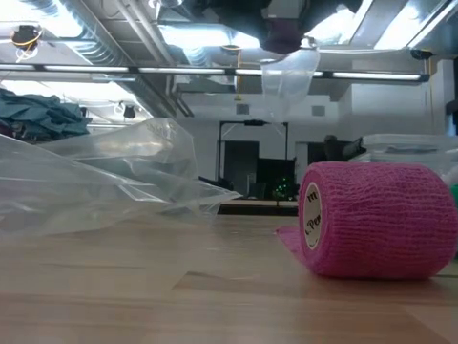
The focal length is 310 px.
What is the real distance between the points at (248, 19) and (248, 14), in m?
0.01
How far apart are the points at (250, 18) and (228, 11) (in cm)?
3.5
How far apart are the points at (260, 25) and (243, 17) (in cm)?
5.7
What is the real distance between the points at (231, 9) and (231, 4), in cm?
0.7
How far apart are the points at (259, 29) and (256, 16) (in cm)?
1.9
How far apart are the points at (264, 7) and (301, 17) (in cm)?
14.8
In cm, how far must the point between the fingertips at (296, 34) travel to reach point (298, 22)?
2.0
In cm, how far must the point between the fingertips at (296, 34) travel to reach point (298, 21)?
2.1
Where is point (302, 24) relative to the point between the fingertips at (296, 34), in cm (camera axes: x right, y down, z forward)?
0.9, -1.0, -1.8
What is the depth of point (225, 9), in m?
0.47
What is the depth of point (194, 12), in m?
0.50
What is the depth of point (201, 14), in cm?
49.5
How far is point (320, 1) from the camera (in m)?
0.50
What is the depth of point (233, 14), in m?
0.48
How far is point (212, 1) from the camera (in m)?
0.45
